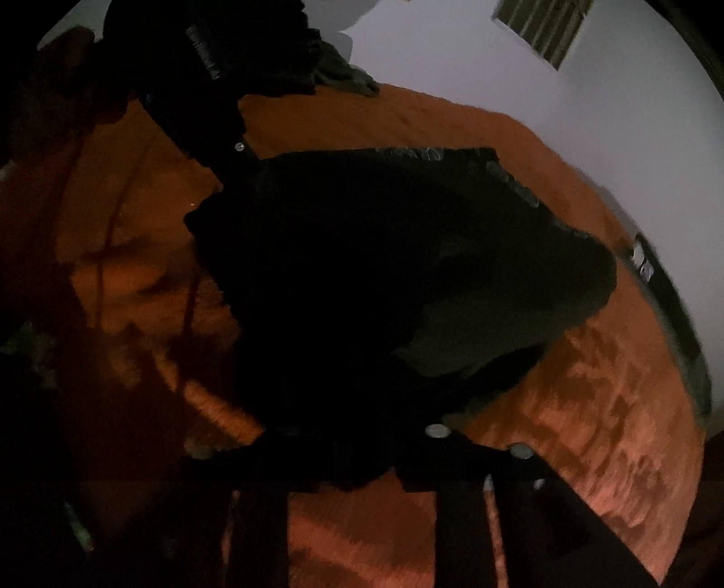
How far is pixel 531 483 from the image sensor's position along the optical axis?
0.052 meters
